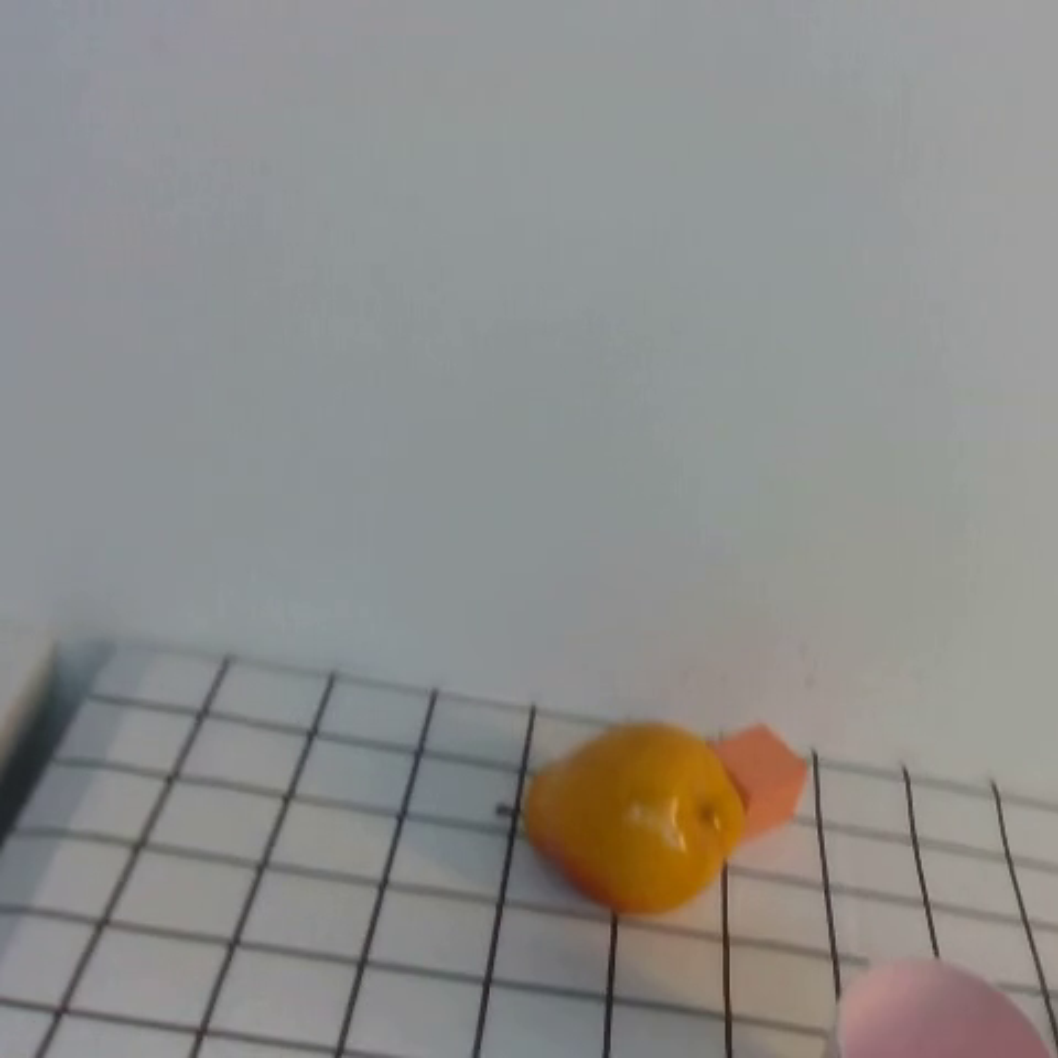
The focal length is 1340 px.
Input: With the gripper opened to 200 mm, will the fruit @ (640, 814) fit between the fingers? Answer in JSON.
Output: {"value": true}
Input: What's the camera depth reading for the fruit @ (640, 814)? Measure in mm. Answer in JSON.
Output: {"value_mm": 520}
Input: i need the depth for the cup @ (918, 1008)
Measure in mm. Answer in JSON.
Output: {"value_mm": 465}
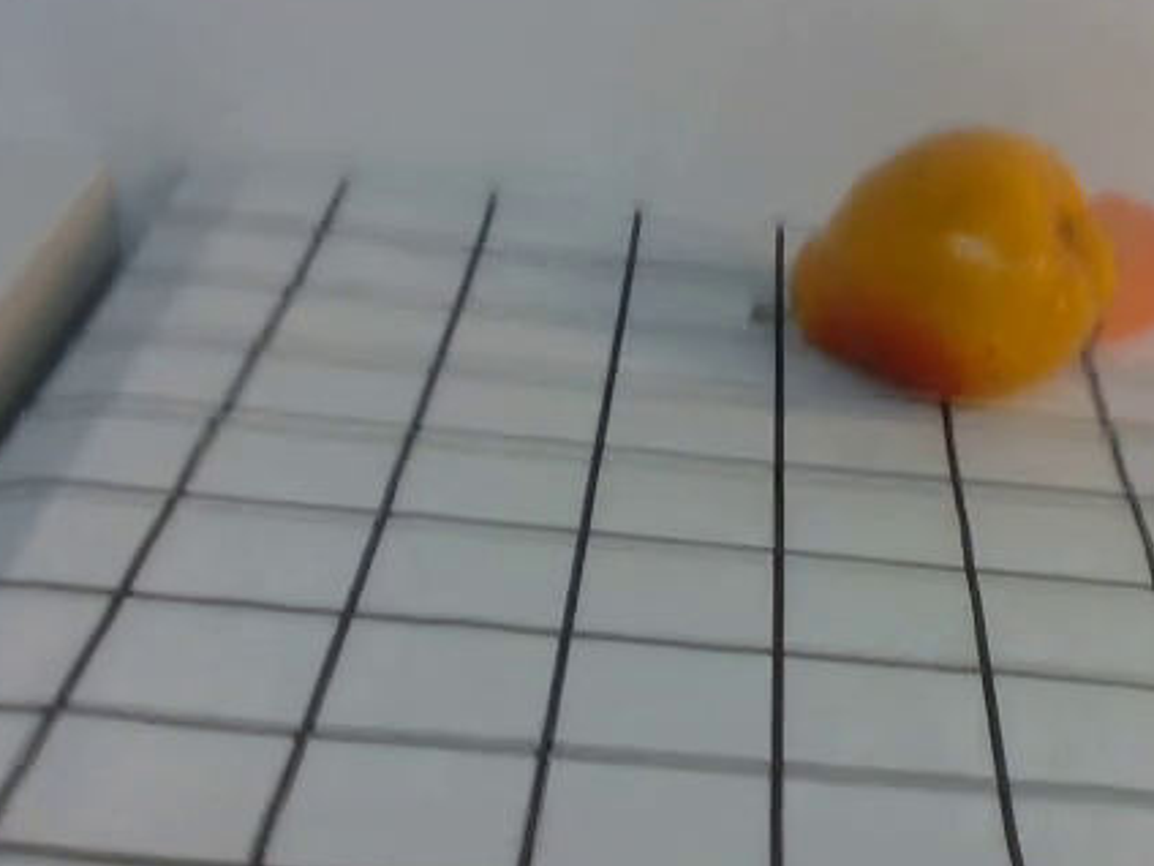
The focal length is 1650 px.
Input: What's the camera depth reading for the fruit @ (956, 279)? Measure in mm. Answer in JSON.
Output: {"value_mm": 443}
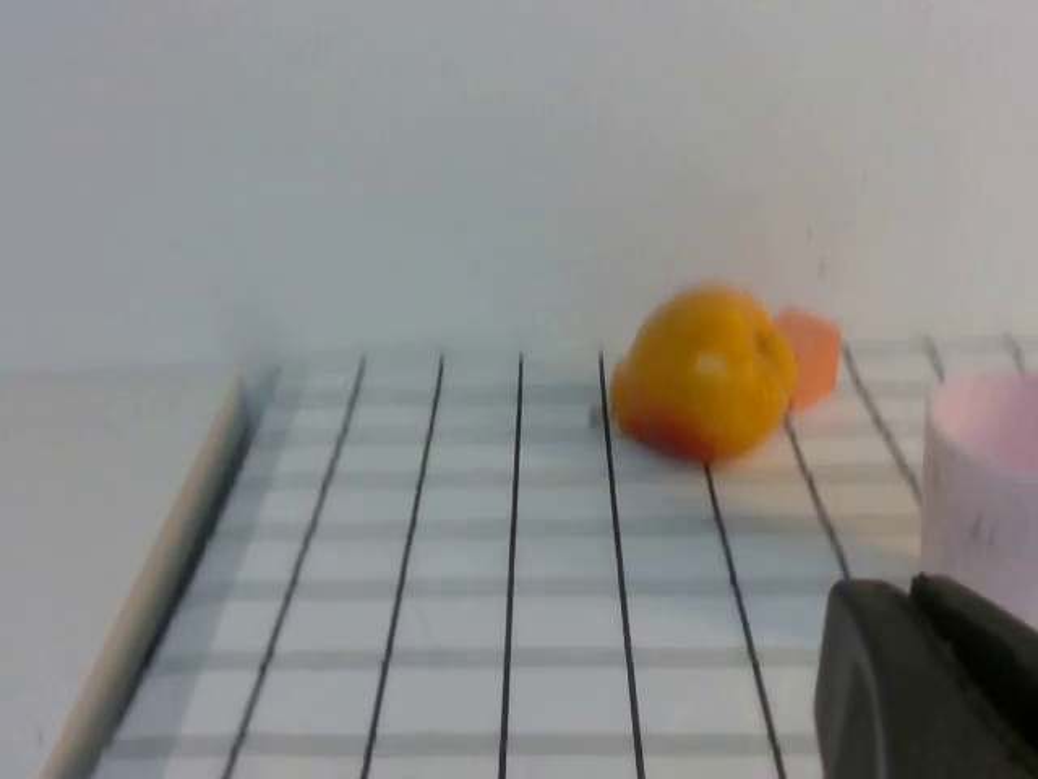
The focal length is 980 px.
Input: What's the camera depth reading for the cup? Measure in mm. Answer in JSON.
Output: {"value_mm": 388}
